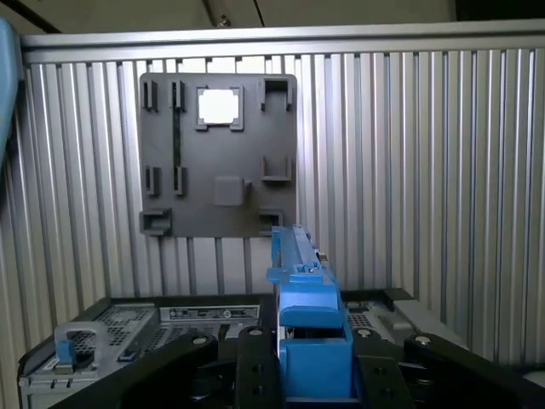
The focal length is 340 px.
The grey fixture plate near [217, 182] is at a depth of 31.7 centimetres.
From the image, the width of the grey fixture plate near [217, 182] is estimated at 20.6 centimetres.
